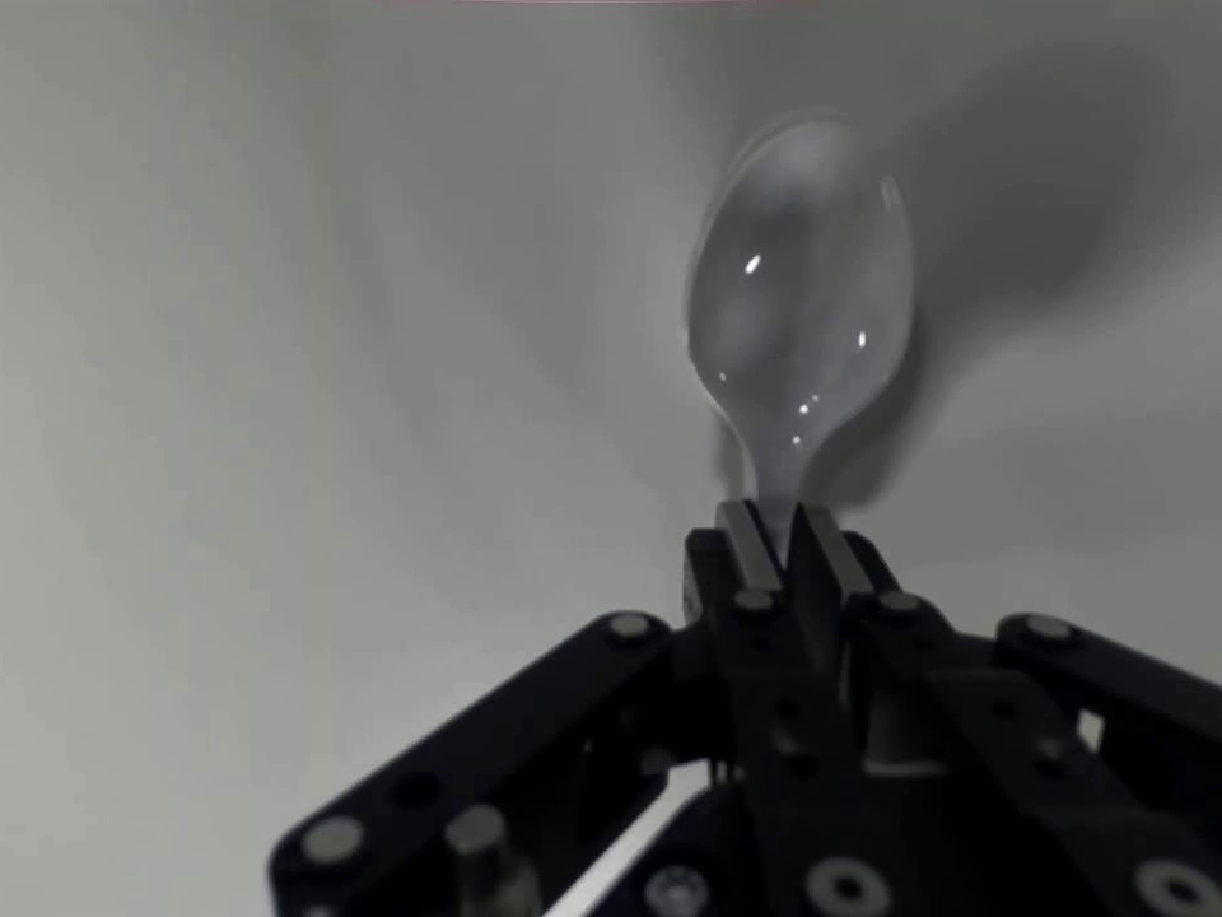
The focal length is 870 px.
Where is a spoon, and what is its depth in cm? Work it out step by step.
Position in the image: (802, 285)
Opposite edges: (688, 326), (914, 320)
Size in the image = sqrt((914 - 688)^2 + (326 - 320)^2) = 226 px
True size: about 4.0 cm
Distance = focal length * true size / size in the image = 870 * 4.0 / 226 = 15.4 cm
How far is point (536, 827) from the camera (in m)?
0.096
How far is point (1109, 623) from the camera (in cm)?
17.2
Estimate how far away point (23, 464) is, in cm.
19.3
